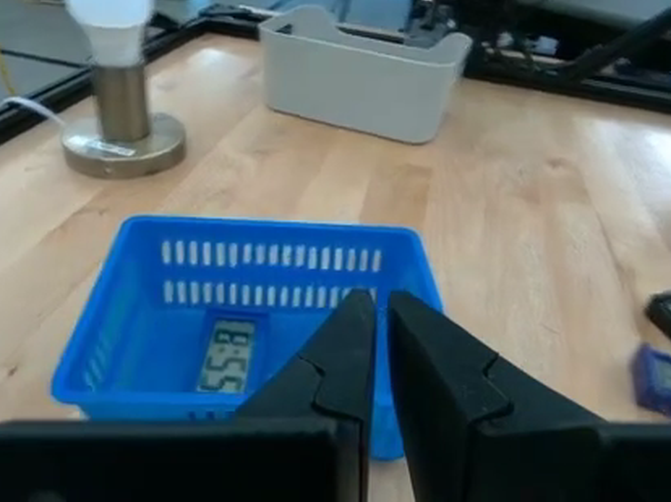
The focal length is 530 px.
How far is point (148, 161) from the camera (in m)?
0.411
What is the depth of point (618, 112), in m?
0.659
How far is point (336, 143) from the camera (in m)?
0.500
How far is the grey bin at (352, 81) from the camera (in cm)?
50.8
